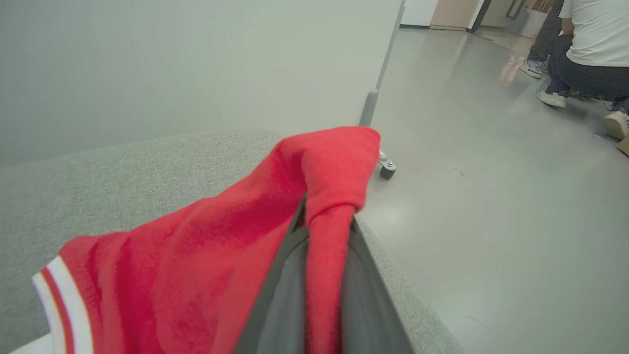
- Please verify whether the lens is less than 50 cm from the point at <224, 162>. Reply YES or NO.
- YES
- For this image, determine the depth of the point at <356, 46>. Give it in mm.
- 658 mm
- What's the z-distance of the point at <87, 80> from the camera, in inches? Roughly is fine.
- 17 in
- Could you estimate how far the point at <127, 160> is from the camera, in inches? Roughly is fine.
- 10 in
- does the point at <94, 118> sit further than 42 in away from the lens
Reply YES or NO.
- NO
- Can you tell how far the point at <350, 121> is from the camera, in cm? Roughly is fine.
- 83 cm
